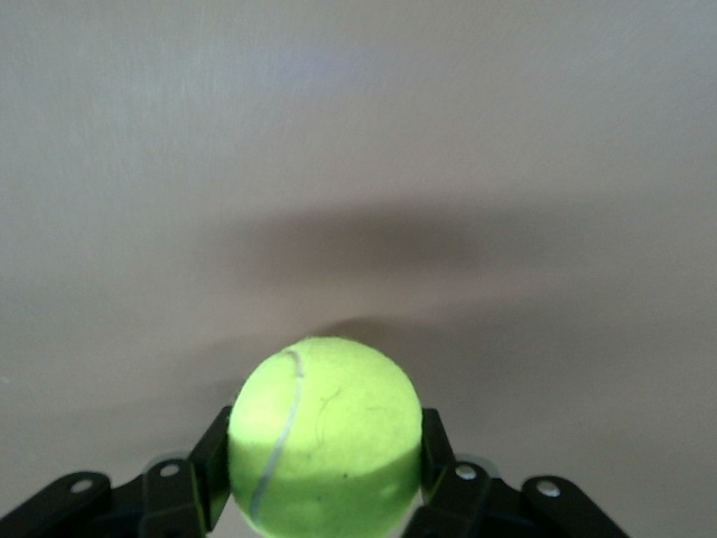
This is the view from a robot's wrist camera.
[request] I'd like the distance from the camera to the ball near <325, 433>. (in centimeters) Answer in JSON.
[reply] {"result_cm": 11.9}
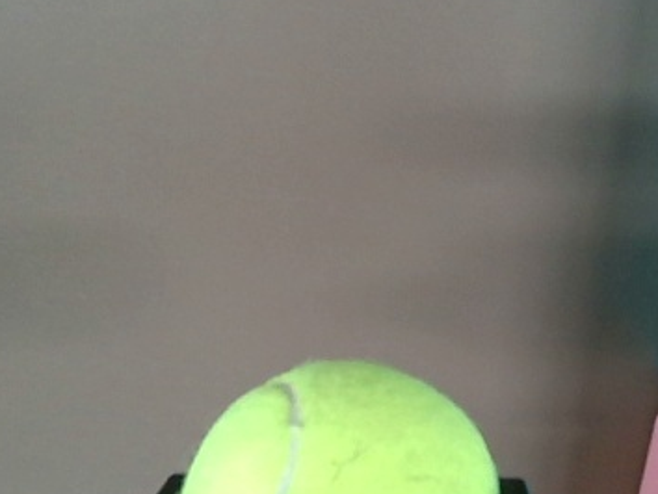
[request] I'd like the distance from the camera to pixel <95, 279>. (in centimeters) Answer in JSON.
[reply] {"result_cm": 40.8}
